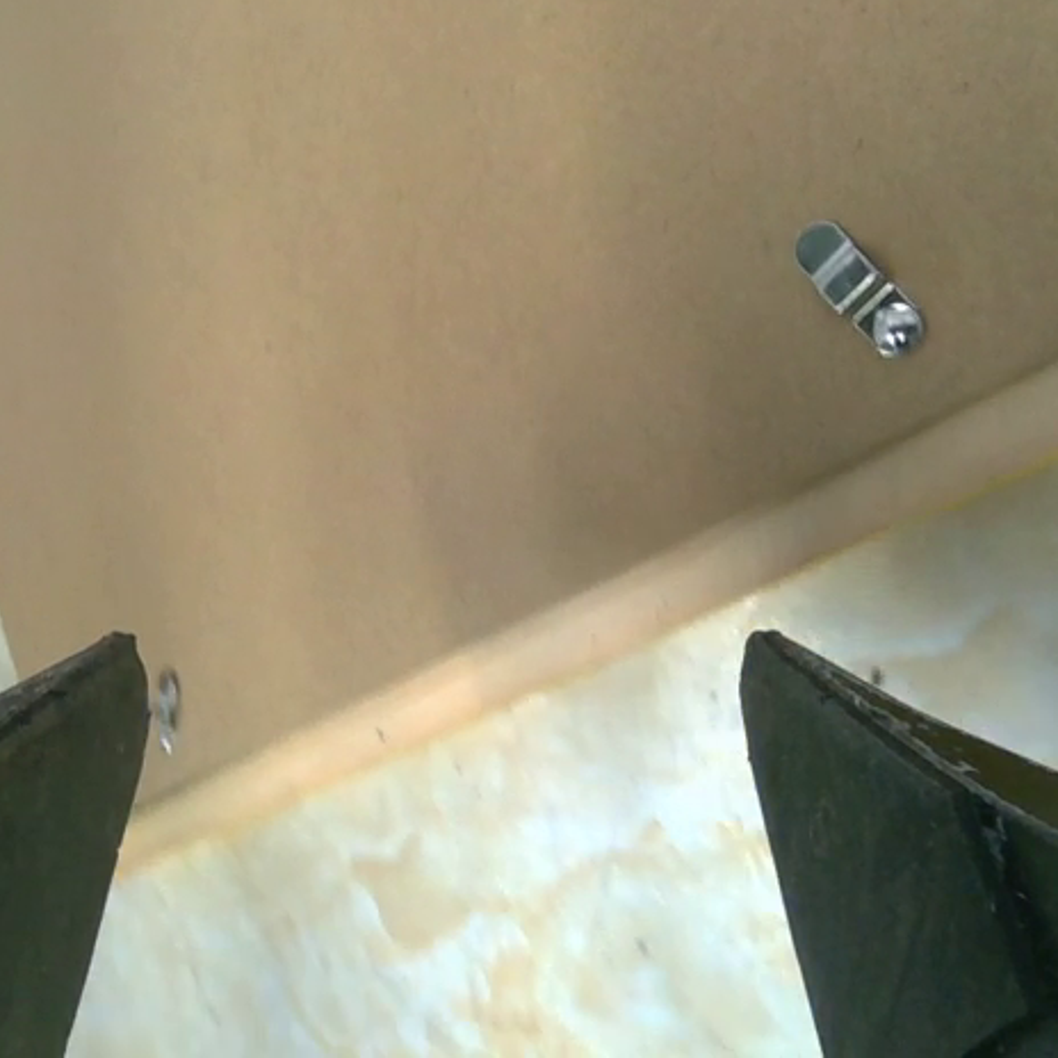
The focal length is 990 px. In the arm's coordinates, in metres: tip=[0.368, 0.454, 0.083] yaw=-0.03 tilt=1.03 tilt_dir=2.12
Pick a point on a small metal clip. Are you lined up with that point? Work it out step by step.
Small metal clip: at (863, 295)
Going straight down, the gripper lands at: (649, 608)
Offset right in the image ≈ 0.041 m
Offset up in the image ≈ 0.056 m
Image right, in the arm's axes = (cos(yaw), sin(yaw)) = (cos(-0.03), sin(-0.03)) = (1.000, -0.030)
Image up, in the arm's axes = (-sin(yaw), cos(yaw)) = (0.030, 1.000)
Move = offset right × image right + offset up × image up = 0.041 × (1.000, -0.030) + 0.056 × (0.030, 1.000) = (0.043, 0.055) m
Target = tip + move = (0.368, 0.454) + (0.043, 0.055) = (0.411, 0.509) m
Length of the move = √(0.043² + 0.055²) = 0.070 m
Lined up (within 0.02 m)? 0.070 ≥ 0.02, so no
